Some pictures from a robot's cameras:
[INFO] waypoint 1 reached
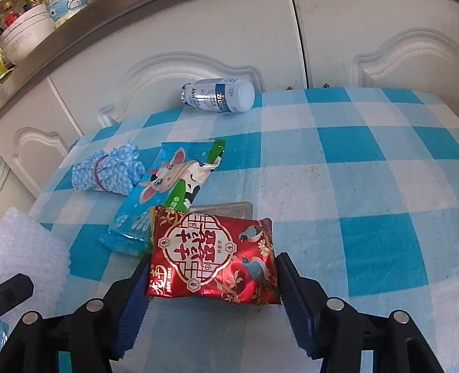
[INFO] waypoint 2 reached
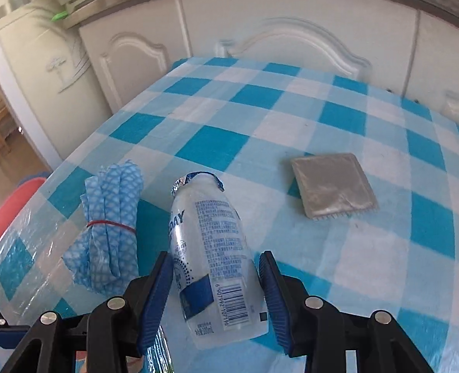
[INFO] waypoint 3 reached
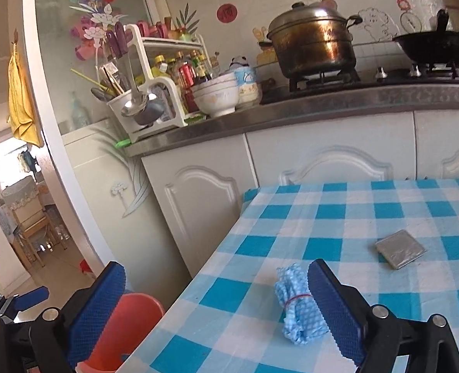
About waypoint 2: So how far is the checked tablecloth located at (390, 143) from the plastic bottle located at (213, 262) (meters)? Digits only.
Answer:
0.238
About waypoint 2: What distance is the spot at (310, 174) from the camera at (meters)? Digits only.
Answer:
0.188
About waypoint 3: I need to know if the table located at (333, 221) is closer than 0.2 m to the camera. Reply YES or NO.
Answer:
NO
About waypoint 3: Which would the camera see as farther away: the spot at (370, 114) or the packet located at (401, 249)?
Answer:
spot at (370, 114)
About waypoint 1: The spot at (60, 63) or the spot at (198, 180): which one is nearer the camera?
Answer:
spot at (198, 180)
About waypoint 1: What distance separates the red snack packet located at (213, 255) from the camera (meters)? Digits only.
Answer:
0.109
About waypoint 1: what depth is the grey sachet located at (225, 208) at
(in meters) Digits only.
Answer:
0.173
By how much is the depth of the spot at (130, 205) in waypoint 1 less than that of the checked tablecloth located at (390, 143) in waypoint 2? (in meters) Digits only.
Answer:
0.034
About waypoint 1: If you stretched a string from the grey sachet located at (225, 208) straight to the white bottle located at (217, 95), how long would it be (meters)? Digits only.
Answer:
0.150
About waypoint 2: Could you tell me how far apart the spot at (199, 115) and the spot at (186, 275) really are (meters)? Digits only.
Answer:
0.214
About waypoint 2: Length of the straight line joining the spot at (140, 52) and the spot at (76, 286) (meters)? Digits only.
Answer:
0.544
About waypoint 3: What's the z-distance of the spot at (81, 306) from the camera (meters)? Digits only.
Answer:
0.069
